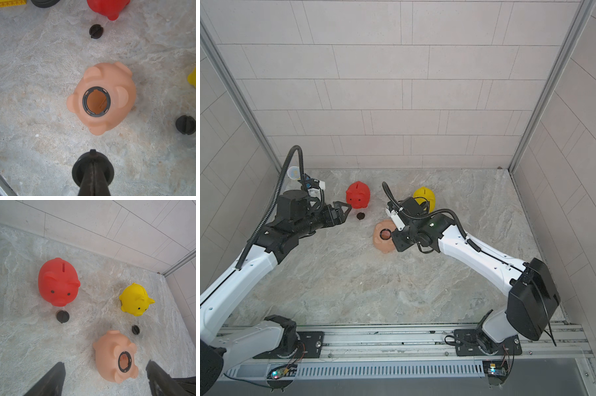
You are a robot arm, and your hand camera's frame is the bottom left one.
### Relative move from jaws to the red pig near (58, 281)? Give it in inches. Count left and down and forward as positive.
4.5, -0.5, 7.5

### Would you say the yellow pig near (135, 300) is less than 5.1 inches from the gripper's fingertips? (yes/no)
no

